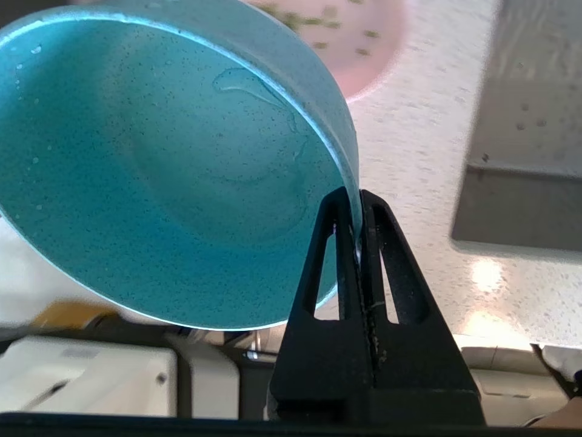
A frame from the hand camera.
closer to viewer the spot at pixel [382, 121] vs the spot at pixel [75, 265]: The spot at pixel [75, 265].
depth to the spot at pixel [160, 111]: 15 centimeters.
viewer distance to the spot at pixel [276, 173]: 17 centimeters.
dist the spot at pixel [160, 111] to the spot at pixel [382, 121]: 22 centimeters.
